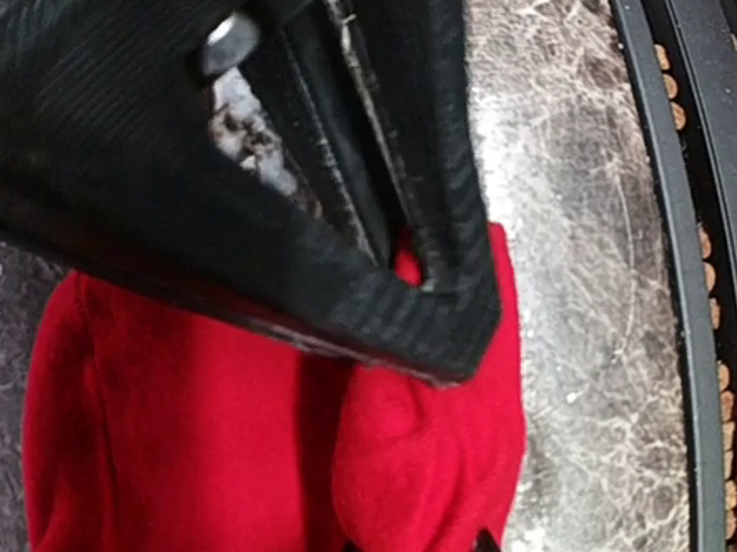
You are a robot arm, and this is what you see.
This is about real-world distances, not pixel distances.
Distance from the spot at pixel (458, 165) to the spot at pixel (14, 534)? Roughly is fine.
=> roughly 117 millimetres
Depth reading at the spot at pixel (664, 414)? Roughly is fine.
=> roughly 112 millimetres
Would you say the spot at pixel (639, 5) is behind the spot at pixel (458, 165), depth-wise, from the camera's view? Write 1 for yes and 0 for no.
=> 1
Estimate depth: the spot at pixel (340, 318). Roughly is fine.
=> roughly 61 millimetres
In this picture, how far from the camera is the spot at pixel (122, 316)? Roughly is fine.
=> roughly 103 millimetres
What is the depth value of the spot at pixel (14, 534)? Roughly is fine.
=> roughly 100 millimetres
